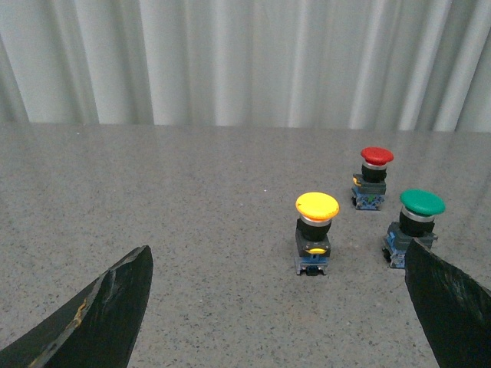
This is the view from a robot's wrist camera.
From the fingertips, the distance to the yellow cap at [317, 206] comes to 0.182 m.
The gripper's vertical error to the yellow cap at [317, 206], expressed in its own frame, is 0.082 m down.
